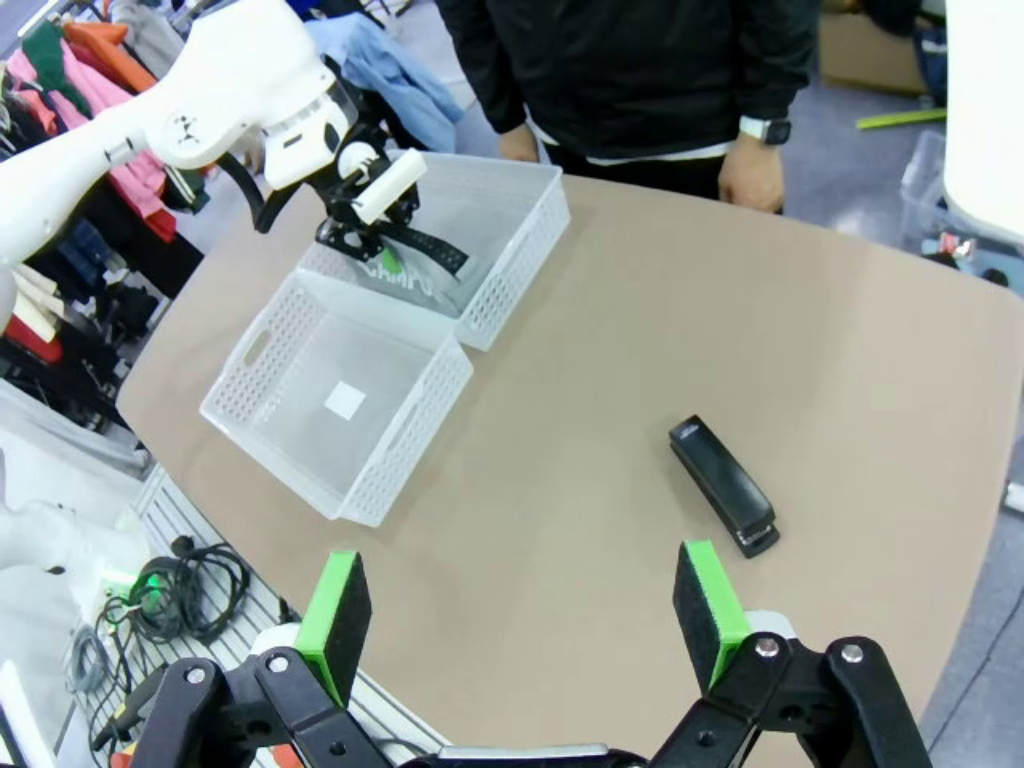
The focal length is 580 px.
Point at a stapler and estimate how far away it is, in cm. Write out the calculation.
Location: (724, 482)
Edges: (705, 498), (745, 470)
Size in pixels = sqrt((745 - 705)^2 + (498 - 470)^2) = 49 px
True size: about 3.6 cm
Depth = focal length * true size / size in pixels = 580 * 3.6 / 49 = 42.6 cm
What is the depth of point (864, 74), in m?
1.637
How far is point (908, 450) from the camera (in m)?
0.402
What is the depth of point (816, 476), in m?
0.427
